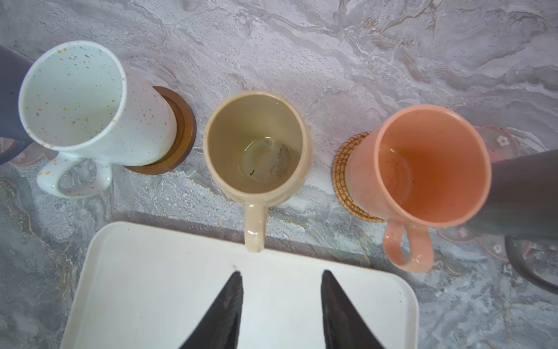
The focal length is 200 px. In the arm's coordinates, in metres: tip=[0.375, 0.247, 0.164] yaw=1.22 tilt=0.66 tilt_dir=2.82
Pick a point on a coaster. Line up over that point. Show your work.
Coaster: at (183, 127)
Spot straight below the gripper: (281, 239)
Error right in the image ≈ -0.125 m
Error up in the image ≈ 0.132 m
Image right, in the arm's axes = (cos(yaw), sin(yaw)) = (cos(1.22), sin(1.22)) = (0.344, 0.939)
Image up, in the arm's axes = (-sin(yaw), cos(yaw)) = (-0.939, 0.344)
Move = error right × image right + error up × image up = -0.125 × (0.344, 0.939) + 0.132 × (-0.939, 0.344) = (-0.167, -0.072) m
Goal = tip + move = (0.375, 0.247) + (-0.167, -0.072) = (0.208, 0.175) m
Length of the move = √((-0.167)² + (-0.072)²) = 0.182 m
Lined up to begin with (within 0.02 m)? 0.182 ≥ 0.02, so no
